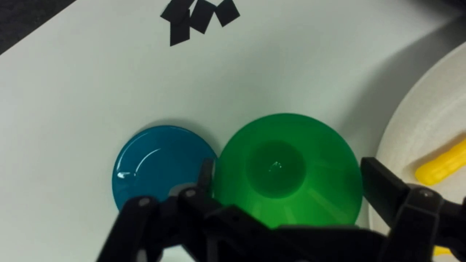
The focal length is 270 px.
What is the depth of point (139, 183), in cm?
22.9
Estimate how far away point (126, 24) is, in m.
0.24
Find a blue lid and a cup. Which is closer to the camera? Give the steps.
Blue lid: at (160, 164), depth ≈ 22.7 cm
Cup: at (278, 169), depth ≈ 15.5 cm
Comparison: 15.5 < 22.7
Closer to the camera: cup
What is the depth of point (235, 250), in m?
0.08
